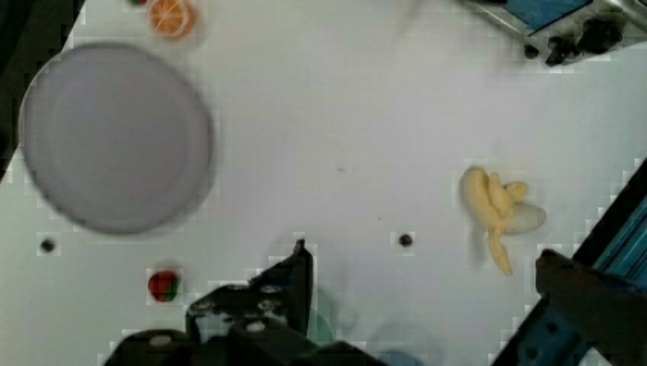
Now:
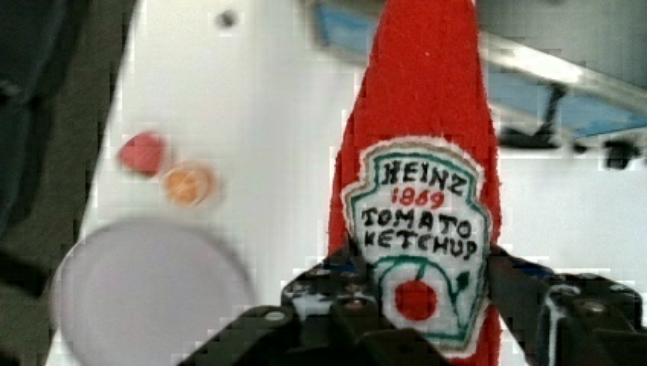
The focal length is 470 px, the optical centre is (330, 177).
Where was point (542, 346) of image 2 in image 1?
on the gripper
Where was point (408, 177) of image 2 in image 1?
out of view
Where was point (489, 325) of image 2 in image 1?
moved
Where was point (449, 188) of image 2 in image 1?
out of view
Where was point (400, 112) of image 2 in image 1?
out of view
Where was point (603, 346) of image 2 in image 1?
on the gripper
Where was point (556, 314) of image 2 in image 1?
on the gripper
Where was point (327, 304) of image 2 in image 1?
on the gripper
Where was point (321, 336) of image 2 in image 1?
on the gripper
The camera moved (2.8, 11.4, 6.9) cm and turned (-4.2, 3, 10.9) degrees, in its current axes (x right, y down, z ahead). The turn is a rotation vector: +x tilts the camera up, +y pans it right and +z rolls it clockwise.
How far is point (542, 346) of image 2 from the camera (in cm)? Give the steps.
In image 1: it moves with the camera, so can't triangulate
Depth by eye ≈ 12.3 cm
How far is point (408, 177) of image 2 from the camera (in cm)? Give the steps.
In image 1: out of view, so can't triangulate
Depth by eye ≈ 15.3 cm
